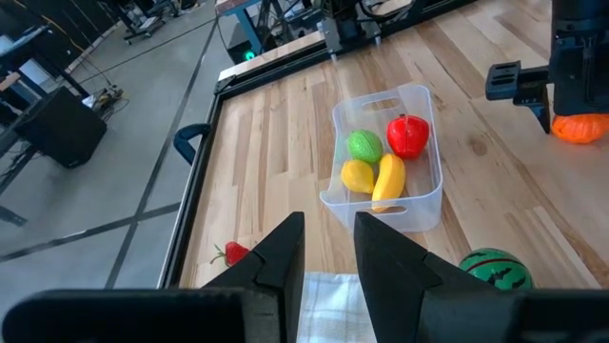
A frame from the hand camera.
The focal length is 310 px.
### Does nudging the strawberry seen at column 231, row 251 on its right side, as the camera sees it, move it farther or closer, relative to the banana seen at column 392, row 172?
farther

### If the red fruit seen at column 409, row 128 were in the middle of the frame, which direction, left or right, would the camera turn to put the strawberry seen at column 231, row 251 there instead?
left

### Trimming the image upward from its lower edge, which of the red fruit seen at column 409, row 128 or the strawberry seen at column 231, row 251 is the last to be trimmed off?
the red fruit

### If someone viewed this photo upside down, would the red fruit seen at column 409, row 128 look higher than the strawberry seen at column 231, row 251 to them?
no

